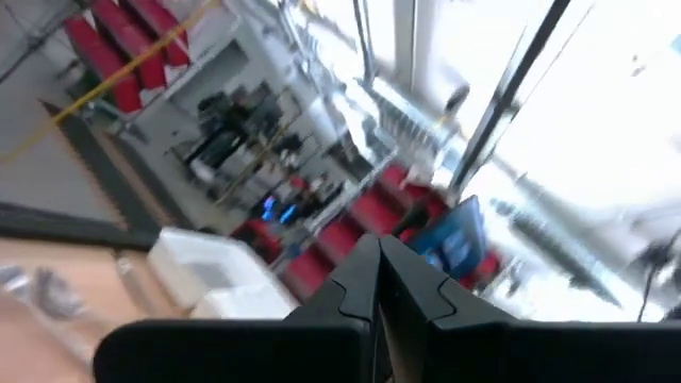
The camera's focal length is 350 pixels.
[request] dist the point at (371, 26) to the point at (309, 175), in feet? Reply in plain English.
[reply] About 5.6ft apart.
[request] For this image, determine the depth of the point at (163, 256). (in feet) Reply in plain English.
[reply] Maybe 1.7ft.
[request] Judge whether the point at (371, 26) lies more than 20ft away from the camera. (yes/no)
[reply] no
[request] Along the viewing direction, how far away is the point at (135, 167), in feet? Reply in plain English.
[reply] Roughly 10.2ft from the viewpoint.
[request] What's the z-distance of the point at (353, 207) from the camera, in feet? Reply in plain English.
[reply] Around 8.3ft.
[request] Could you check which is nearer to the camera, the point at (397, 151) or the point at (605, 300)? Reply in plain English.
[reply] The point at (605, 300) is the nearer one.
[request] The point at (309, 175) is how far from the camera, in feet? Reply in plain English.
[reply] About 13.3ft from the camera.
